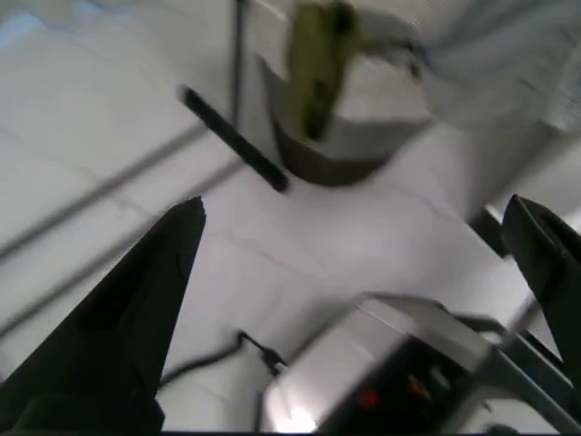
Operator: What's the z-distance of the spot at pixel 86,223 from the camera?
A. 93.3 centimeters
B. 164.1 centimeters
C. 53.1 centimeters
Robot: A
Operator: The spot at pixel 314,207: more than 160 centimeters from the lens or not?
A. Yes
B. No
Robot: B
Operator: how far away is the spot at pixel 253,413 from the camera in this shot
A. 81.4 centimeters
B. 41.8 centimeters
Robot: A
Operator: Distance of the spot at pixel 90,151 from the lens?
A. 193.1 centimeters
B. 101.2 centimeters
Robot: B
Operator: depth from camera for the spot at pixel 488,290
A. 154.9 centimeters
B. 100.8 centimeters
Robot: B
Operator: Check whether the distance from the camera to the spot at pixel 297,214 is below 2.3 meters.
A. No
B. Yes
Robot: B
